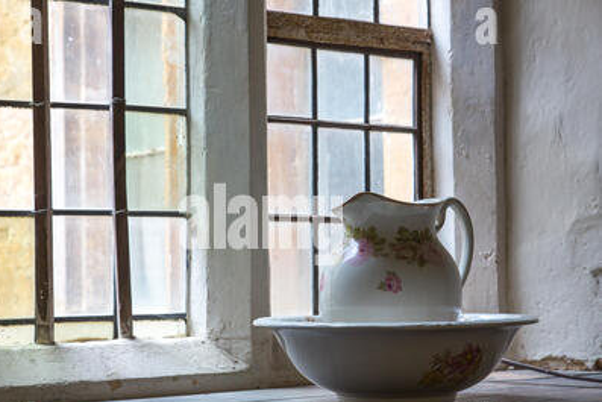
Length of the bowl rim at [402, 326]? 0.4 m.
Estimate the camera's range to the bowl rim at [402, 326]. 1.9 m.
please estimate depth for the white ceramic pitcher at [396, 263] 2.0 m.
